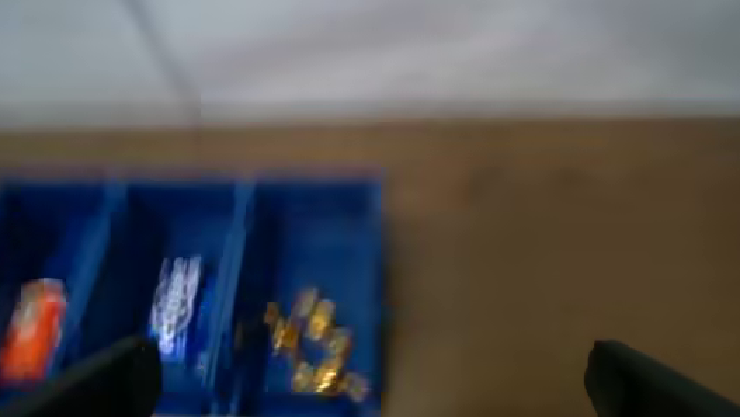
Looking through the camera, point [704, 157] is about 42.3 centimeters away.
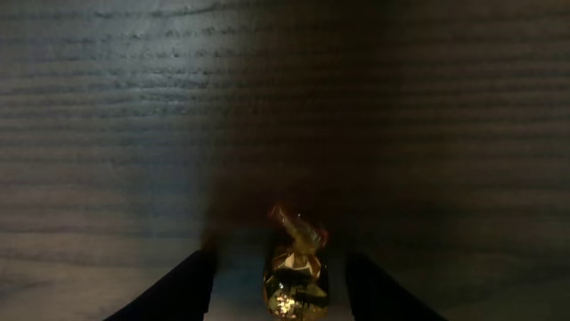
Looking through the camera, point [513, 18] is about 7.4 centimeters away.
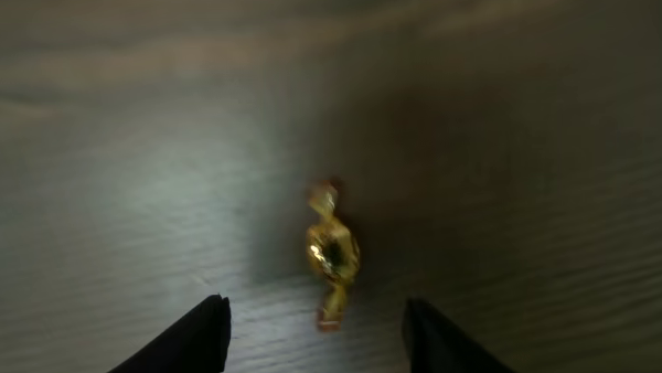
Looking through the camera, point [476, 366] is about 6.3 centimeters away.
